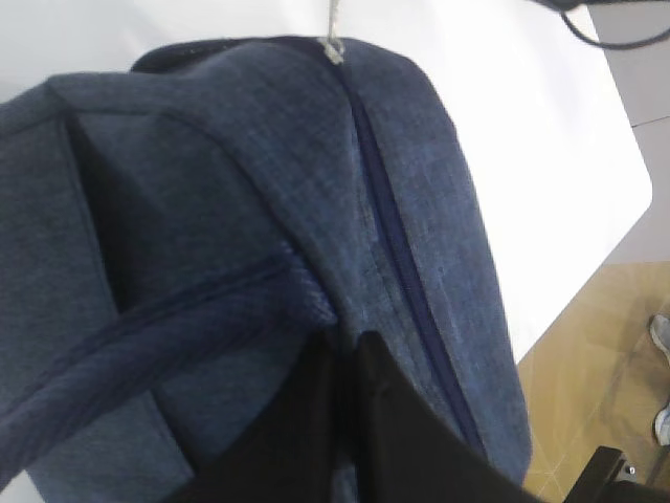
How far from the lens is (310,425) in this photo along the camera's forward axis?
0.08m

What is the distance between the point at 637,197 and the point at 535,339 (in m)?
0.27

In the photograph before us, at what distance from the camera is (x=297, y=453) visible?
0.236 feet

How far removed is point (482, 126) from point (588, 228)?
0.641 feet

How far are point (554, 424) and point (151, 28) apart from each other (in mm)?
1825

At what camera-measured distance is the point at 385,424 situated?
0.261 ft

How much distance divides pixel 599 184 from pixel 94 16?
0.54 m

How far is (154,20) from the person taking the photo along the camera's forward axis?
31.8 centimetres

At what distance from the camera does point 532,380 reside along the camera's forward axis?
1.69m

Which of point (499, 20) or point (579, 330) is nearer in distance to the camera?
point (499, 20)

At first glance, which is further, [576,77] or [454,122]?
[576,77]

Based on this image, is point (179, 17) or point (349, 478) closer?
point (349, 478)

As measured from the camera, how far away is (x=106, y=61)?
300 millimetres

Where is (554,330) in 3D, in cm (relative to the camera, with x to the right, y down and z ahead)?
(75.6, 33.0, 179.0)

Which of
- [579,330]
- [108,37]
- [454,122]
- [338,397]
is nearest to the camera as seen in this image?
[338,397]

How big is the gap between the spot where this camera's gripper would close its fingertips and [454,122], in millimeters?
391

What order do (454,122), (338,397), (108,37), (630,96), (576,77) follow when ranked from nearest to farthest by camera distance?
1. (338,397)
2. (108,37)
3. (454,122)
4. (576,77)
5. (630,96)

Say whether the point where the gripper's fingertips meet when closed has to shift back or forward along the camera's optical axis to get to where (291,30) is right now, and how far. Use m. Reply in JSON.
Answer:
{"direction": "forward", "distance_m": 0.257}

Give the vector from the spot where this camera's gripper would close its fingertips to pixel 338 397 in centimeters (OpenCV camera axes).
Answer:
(-0.2, -0.5, -2.3)

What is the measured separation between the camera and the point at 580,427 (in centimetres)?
183.6

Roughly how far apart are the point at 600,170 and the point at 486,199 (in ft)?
0.69

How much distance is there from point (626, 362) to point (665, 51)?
1.26 m

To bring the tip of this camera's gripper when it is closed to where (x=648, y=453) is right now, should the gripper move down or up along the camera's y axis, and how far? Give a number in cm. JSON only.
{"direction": "down", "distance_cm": 84.6}

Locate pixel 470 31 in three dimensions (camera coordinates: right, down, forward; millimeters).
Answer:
(129, -193, 494)

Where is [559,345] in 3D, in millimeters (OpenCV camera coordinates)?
(777, 382, 1799)

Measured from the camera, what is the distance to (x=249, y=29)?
0.36 m

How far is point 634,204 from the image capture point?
0.65 meters
